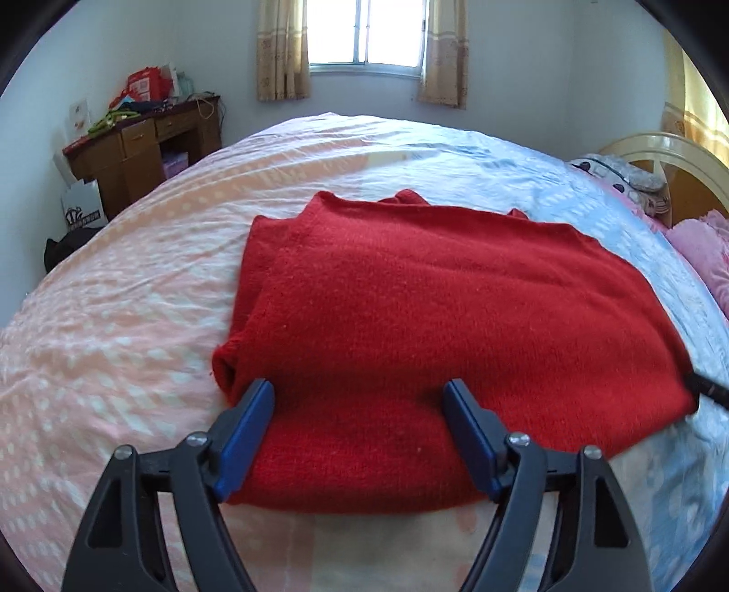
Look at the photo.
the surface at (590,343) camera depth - 5.1 inches
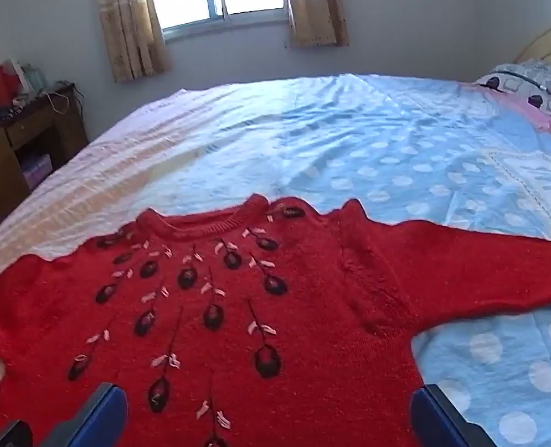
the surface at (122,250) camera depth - 15.6 inches
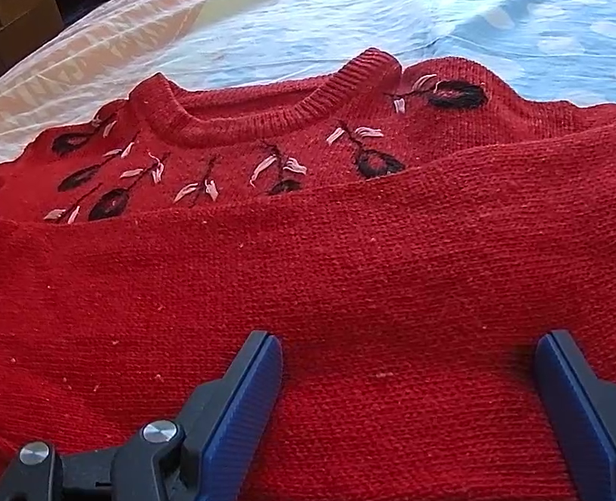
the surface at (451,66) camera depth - 8.0 inches
